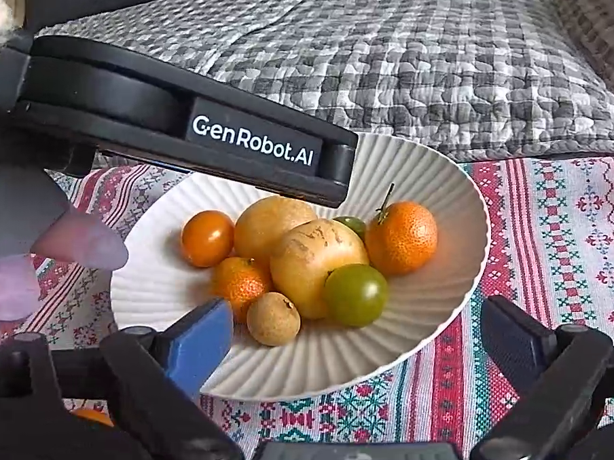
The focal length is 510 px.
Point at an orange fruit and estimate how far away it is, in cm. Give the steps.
Location: (403, 235)
Edge pixels: (366, 246), (437, 229)
Apparent size = sqrt((437 - 366)**2 + (246 - 229)**2) = 73 px
Real size ~ 3.7 cm
Distance from the camera = focal length * real size / apparent size = 510 * 3.7 / 73 = 25.8 cm
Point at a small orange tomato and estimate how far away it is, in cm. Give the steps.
Location: (207, 235)
Edge pixels: (206, 210), (206, 267)
Apparent size = 267 - 210 = 57 px
Real size ~ 3.4 cm
Distance from the camera = focal length * real size / apparent size = 510 * 3.4 / 57 = 30.4 cm
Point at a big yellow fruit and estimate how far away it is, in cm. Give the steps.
Location: (316, 247)
Edge pixels: (288, 296), (344, 225)
Apparent size = sqrt((344 - 288)**2 + (296 - 225)**2) = 90 px
Real size ~ 4.6 cm
Distance from the camera = focal length * real size / apparent size = 510 * 4.6 / 90 = 26.1 cm
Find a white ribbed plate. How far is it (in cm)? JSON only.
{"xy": [157, 288], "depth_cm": 27.1}
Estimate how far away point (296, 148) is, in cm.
12.5
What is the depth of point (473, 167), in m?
0.34
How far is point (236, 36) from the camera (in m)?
0.50
